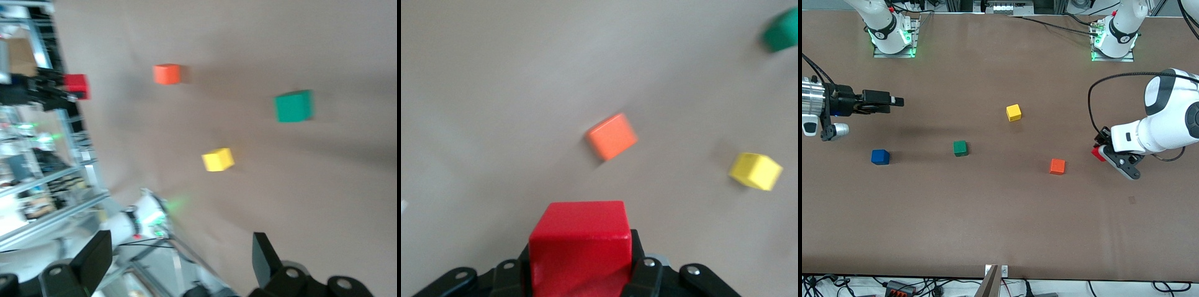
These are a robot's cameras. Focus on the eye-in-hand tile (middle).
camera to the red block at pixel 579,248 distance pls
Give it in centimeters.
11 cm
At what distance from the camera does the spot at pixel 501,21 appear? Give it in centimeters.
34 cm
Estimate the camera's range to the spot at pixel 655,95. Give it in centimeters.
40 cm
